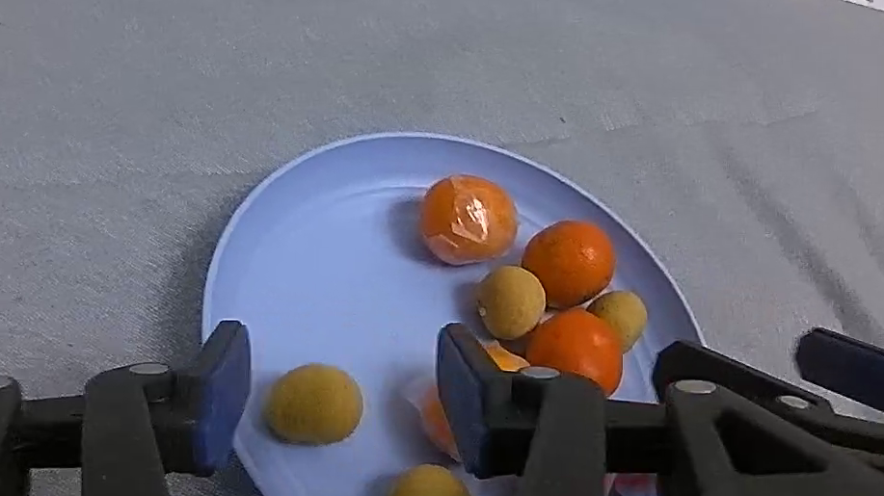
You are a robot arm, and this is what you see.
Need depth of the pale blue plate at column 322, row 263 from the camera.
27.0 centimeters

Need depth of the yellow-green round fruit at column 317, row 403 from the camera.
21.0 centimeters

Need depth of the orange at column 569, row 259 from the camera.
27.0 centimeters

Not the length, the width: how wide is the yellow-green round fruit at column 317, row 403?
3.0 centimeters

